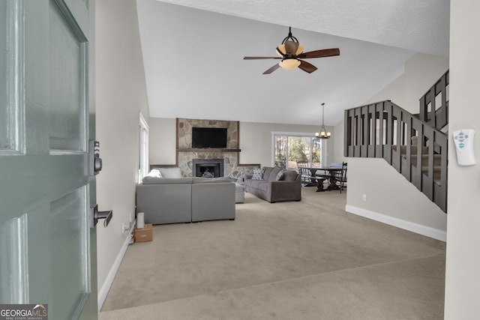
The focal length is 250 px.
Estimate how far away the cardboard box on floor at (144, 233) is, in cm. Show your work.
Endpoints: (133, 233), (152, 233)
Physical size ≈ 26.4 cm
Size in the image = 152 − 133 = 19 px
Depth = focal length × physical size ÷ size in the image = 250 × 26.4 ÷ 19 = 347.4 cm
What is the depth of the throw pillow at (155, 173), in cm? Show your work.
Endpoints: (146, 175), (162, 176)
Physical size ≈ 36.9 cm
Size in the image = √((162 − 146)² + (176 − 175)²) = 16 px
Depth = focal length × physical size ÷ size in the image = 250 × 36.9 ÷ 16 = 576.6 cm
